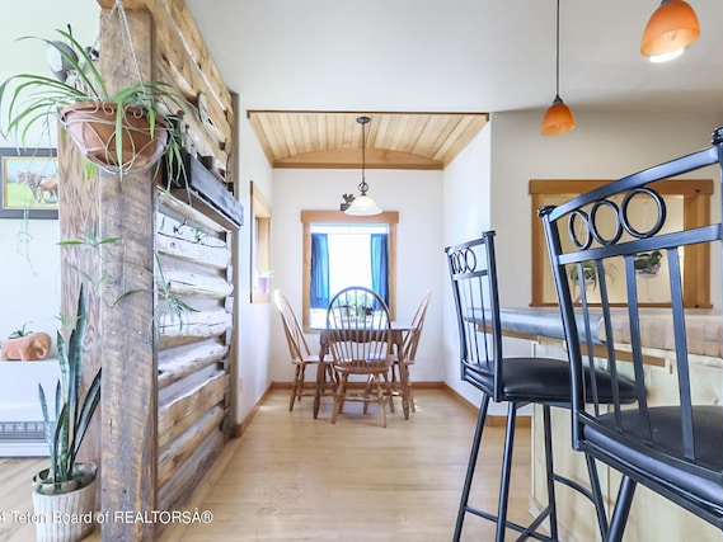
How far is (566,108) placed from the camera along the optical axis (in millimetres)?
2198

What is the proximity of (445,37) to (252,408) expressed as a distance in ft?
9.64

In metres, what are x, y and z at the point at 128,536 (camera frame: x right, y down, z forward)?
(-0.86, 0.99, 1.55)

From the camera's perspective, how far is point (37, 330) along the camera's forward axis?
2.71 metres

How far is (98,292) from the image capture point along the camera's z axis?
1758mm

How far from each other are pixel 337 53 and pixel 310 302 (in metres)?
2.78

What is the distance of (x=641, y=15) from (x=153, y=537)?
3202 mm

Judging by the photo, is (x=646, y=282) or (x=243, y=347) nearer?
(x=243, y=347)

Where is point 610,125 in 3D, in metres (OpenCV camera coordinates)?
(1.99, -1.17, 3.28)

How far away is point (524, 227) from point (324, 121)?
1929 millimetres

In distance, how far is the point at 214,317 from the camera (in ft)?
7.76

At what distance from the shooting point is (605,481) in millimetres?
1374

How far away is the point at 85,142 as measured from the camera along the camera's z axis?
1286 millimetres

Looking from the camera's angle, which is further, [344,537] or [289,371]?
[289,371]

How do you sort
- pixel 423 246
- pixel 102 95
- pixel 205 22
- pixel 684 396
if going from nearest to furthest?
pixel 684 396 → pixel 102 95 → pixel 205 22 → pixel 423 246

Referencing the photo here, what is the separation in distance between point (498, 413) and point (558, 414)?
1.65 m

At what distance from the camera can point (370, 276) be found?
15.2 ft

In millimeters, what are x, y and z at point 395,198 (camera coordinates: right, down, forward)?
(383, -802, 4570)

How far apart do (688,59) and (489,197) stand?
4.66ft

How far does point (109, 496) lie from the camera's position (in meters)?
1.55

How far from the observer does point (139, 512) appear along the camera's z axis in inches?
61.3

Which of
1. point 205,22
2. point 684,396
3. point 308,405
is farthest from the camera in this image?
point 308,405

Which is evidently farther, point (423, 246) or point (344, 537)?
point (423, 246)
